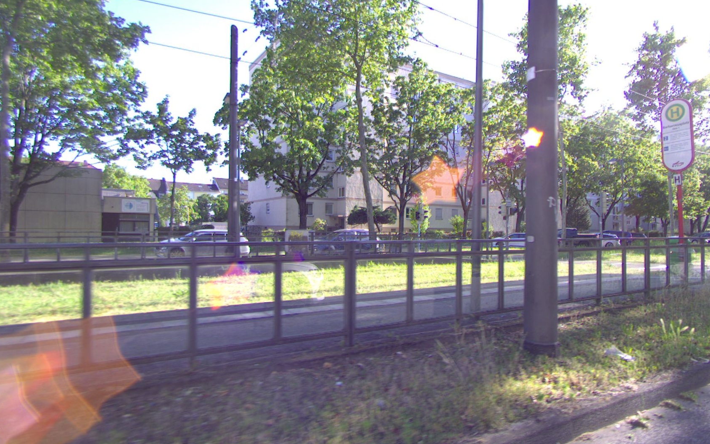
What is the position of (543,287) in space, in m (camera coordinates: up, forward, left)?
(-0.64, 4.14, -1.89)

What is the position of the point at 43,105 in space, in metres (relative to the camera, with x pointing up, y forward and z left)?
(6.28, 23.37, 17.48)

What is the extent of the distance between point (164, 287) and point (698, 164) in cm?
7439

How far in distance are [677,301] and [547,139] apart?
4344 millimetres

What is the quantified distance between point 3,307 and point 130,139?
25.5 m

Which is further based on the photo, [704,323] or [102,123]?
[102,123]

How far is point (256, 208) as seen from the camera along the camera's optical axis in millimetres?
48604

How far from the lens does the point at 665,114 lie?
834 centimetres

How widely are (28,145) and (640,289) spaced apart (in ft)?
108

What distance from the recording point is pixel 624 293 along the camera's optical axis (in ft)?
21.9

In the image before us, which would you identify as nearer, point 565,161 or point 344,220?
point 565,161

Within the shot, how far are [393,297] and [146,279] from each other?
7.24 m

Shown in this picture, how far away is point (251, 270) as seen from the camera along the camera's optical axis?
12142 mm

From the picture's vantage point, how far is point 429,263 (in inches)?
578

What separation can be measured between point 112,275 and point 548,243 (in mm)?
10161

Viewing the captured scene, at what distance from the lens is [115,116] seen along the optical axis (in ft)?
87.7

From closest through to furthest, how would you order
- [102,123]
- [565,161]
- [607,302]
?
[607,302], [102,123], [565,161]

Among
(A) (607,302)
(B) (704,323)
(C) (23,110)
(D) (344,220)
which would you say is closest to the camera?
(B) (704,323)

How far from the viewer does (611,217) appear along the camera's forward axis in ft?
240

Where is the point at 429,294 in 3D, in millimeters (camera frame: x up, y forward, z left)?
(-1078, 6374, -1148)

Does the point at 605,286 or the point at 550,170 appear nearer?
the point at 550,170

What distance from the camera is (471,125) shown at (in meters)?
5.11

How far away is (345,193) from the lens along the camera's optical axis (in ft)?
142
